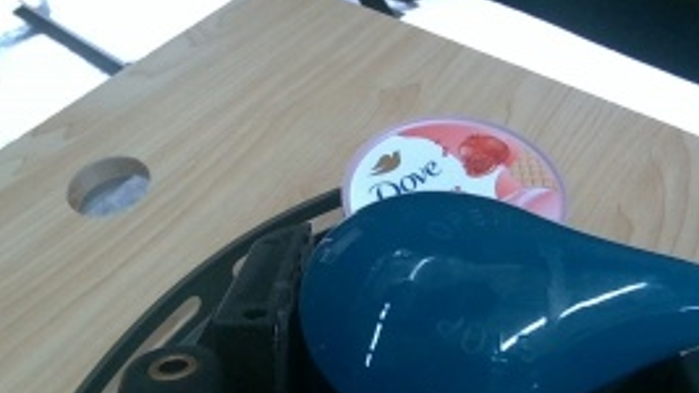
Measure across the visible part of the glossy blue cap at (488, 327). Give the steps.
Actual size ~ 4.6 cm
Edges: (308, 271), (628, 371)
Size in pixels = sqrt((628 - 308)**2 + (371 - 271)**2) = 335 px
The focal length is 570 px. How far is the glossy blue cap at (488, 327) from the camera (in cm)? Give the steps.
Distance = focal length * actual size / size in pixels = 570 * 4.6 / 335 = 7.8 cm
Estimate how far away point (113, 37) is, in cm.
144.3
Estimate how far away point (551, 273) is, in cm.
7.7
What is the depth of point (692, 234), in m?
0.319
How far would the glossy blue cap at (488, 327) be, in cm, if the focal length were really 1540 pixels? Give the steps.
Distance = focal length * actual size / size in pixels = 1540 * 4.6 / 335 = 21.1 cm
